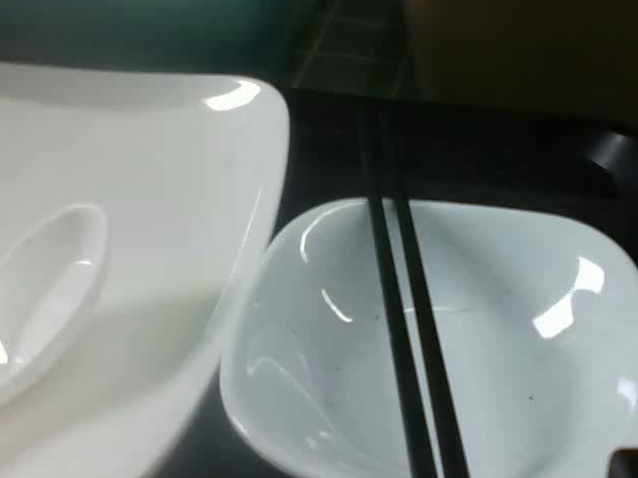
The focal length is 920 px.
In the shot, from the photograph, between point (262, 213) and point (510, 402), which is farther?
point (262, 213)

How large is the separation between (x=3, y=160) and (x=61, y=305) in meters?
0.126

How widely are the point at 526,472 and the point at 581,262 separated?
79mm

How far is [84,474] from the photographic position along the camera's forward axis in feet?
0.833

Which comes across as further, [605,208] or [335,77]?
[335,77]

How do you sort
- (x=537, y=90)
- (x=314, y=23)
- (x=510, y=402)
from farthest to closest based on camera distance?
1. (x=314, y=23)
2. (x=537, y=90)
3. (x=510, y=402)

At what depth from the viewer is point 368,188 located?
347mm

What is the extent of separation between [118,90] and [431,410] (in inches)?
9.08

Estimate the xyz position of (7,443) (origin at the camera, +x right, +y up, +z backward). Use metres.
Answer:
(-0.090, -0.060, -0.275)

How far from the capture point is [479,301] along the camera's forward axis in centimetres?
29.9

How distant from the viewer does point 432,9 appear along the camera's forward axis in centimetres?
36.6

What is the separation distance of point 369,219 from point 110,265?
0.096m

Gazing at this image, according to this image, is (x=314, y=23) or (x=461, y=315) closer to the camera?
(x=461, y=315)

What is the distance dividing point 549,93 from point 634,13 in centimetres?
5.4

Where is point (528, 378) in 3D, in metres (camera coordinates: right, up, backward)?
(0.065, -0.043, -0.279)

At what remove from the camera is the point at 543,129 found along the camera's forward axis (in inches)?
15.27

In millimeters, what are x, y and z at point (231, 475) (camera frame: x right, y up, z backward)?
(-25, -69, -268)

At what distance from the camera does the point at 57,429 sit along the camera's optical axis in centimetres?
27.7

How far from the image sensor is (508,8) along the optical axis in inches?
13.92

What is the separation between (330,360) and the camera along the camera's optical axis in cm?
29.0

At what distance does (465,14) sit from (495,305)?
0.129 metres

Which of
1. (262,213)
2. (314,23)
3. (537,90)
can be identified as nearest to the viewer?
(262,213)

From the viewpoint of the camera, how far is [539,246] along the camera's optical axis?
0.969ft
